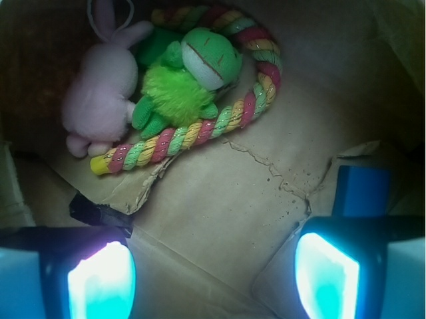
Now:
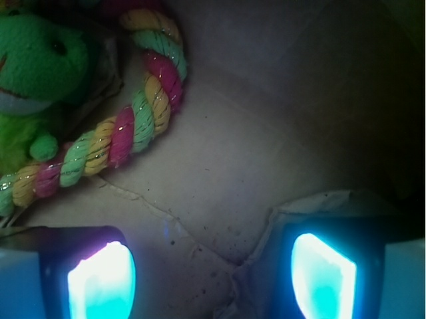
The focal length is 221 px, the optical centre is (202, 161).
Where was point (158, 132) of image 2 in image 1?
[265, 108]
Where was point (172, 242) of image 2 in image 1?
[268, 179]
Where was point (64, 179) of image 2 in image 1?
[215, 132]
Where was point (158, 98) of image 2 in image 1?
[271, 87]
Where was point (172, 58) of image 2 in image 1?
[277, 66]
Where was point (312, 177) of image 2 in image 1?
[353, 140]
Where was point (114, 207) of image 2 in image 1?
[233, 155]
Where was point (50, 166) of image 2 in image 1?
[209, 123]
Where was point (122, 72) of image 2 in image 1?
[239, 73]
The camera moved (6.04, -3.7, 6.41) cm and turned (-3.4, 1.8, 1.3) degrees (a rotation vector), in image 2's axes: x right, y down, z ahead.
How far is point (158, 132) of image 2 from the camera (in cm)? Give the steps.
Same point in image 1: (265, 108)
Lens distortion: small
With the camera's turn undone = (265, 108) rotated by (3.4, -1.8, -1.3) degrees = (257, 93)
Shift in x = 257 - 158 = 99 px
Pixels from centre = 257 - 202 = 55 px
Depth = (focal length × move right - pixels from centre × move ahead) / shift = (221 × 6.04 - 55 × 6.41) / 99 = (1334.84 - 352.55) / 99 = 982.29 / 99 = 9.9 cm
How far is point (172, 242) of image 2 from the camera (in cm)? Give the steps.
Same point in image 1: (268, 179)
Lens distortion: small
With the camera's turn undone = (268, 179) rotated by (3.4, -1.8, -1.3) degrees = (261, 164)
Shift in x = 261 - 172 = 89 px
Pixels from centre = 261 - 202 = 59 px
Depth = (focal length × move right - pixels from centre × move ahead) / shift = (221 × 6.04 - 59 × 6.41) / 89 = (1334.84 - 378.19) / 89 = 956.65 / 89 = 10.7 cm
